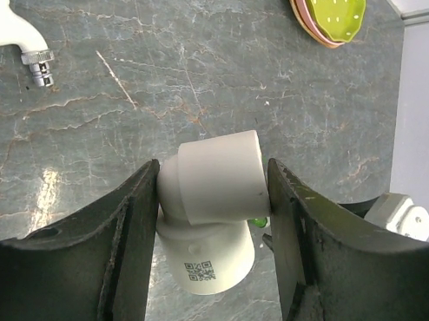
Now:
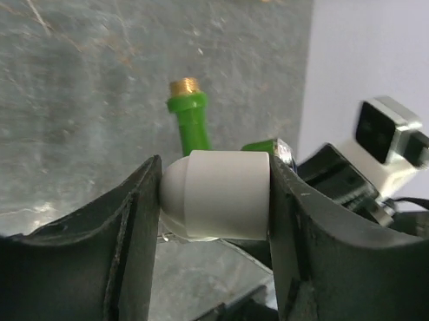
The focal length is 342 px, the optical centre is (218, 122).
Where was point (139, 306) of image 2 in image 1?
on the gripper
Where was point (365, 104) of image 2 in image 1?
moved
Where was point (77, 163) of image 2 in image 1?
hidden
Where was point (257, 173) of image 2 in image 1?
moved
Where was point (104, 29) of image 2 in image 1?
[178, 98]
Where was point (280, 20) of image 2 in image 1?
[358, 59]
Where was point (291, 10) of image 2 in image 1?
[372, 47]
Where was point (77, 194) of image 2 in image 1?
hidden
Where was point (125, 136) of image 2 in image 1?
hidden
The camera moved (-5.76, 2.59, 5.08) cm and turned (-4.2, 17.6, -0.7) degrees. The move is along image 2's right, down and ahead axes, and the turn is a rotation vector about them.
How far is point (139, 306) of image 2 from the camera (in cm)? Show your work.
In image 1: it moves with the camera, so can't triangulate
Estimated depth ≈ 9.8 cm
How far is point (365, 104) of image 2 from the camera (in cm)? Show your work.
In image 1: it moved, so can't triangulate
Estimated depth ≈ 26.7 cm
